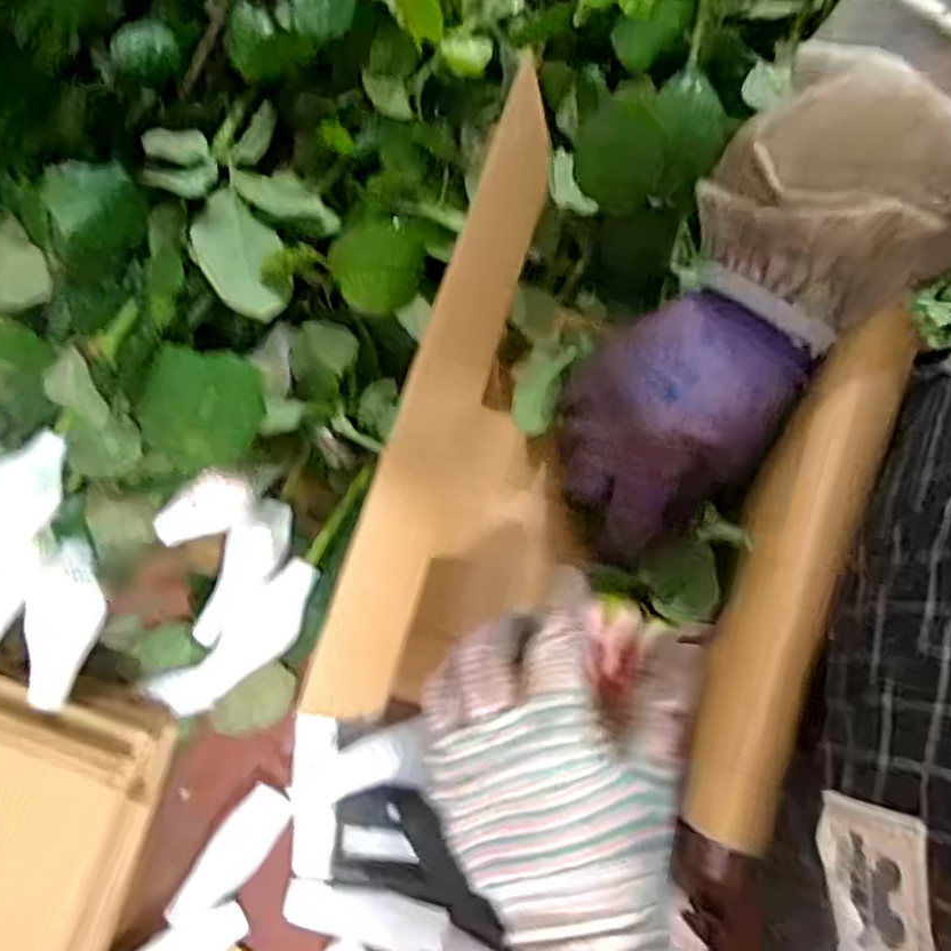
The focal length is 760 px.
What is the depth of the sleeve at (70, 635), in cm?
37.7
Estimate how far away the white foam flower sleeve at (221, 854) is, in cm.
40.7
